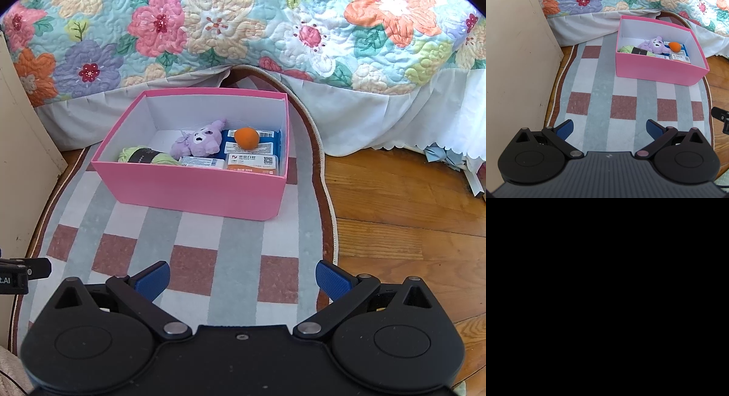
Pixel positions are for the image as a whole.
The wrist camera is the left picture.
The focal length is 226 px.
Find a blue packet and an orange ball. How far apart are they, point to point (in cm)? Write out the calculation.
Blue packet: pixel (267, 145), depth ~ 40.0 cm
Orange ball: pixel (247, 138), depth ~ 38.4 cm
Offset in the image plane ~ 3.9 cm
Depth offset = 40.0 - 38.4 = 1.6 cm
Total distance = sqrt(offset in the image plane**2 + depth offset**2) = sqrt(3.9**2 + 1.6**2) = 4.2 cm
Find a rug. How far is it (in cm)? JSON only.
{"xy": [201, 244], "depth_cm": 33.1}
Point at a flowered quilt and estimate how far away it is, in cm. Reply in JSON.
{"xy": [243, 36], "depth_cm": 29.3}
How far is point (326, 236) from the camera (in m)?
0.341
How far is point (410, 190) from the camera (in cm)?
40.4
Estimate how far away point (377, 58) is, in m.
0.255
